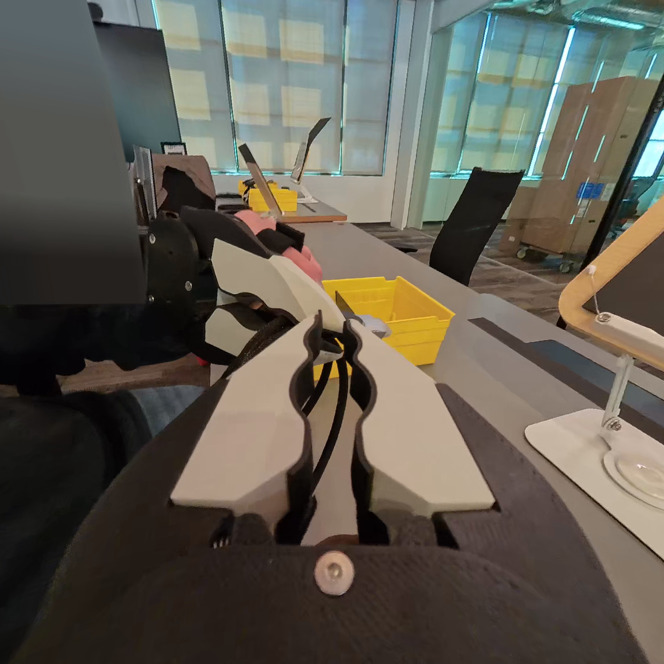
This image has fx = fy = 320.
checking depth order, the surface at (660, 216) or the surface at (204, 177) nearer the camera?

The surface at (660, 216).

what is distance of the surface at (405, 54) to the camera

461.8 centimeters.

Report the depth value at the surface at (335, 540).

29.9 centimeters.

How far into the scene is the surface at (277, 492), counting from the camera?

6.5 centimeters.

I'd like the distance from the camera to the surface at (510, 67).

475.6 centimeters.

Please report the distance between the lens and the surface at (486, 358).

60.7 centimeters.

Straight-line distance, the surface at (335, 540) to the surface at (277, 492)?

28.9 centimeters.

